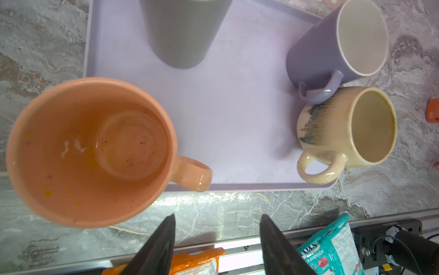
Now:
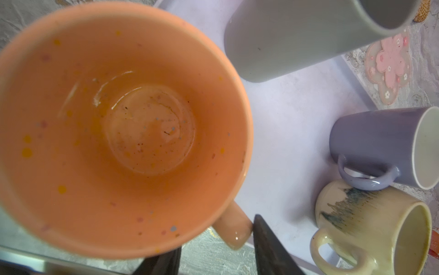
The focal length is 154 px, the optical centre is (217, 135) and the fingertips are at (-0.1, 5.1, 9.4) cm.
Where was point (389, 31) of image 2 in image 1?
out of view
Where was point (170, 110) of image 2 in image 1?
[137, 125]
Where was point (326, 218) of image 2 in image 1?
[303, 141]
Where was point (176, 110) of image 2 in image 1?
[141, 123]
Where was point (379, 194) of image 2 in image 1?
[332, 100]
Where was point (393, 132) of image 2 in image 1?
[323, 42]
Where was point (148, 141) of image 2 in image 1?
[133, 155]
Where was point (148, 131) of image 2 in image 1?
[129, 148]
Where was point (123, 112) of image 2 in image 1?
[105, 145]
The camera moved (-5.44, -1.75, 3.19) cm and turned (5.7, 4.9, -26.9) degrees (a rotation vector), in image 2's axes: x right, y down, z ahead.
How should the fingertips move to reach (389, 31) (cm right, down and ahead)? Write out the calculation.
Same point in image 1: out of view, so can't triangulate
Depth ≈ 8.0 cm
Right of the camera ≈ 9.0 cm
Down from the camera ≈ -5.0 cm
From the fingertips = (right, down, depth) - fingertips = (9.0, -5.0, 8.0) - (-0.1, 5.1, 9.4) = (9.1, -10.1, -1.4) cm
Between the fingers? no
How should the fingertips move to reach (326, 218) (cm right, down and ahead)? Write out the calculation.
Same point in image 1: (303, 141)
Lens distortion: small
With the camera's turn undone = (303, 141) rotated by (-5.7, -4.9, 26.9) degrees = (273, 190)
Disparity in x = 273 - 326 = -53 px
Pixels from centre = 273 - 217 = 56 px
Depth = (focal length × move right - pixels from centre × move ahead) / disparity = (154 × (-5.44) - 56 × 3.19) / (-53) = (-837.76 - 178.64) / (-53) = -1016.4 / (-53) = 19.2 cm
Right of the camera ≈ 13.6 cm
Down from the camera ≈ 9.7 cm
From the fingertips = (right, down, depth) - fingertips = (13.6, 9.7, 19.2) - (-0.1, 5.1, 9.4) = (13.7, 4.6, 9.8) cm
Between the fingers? no
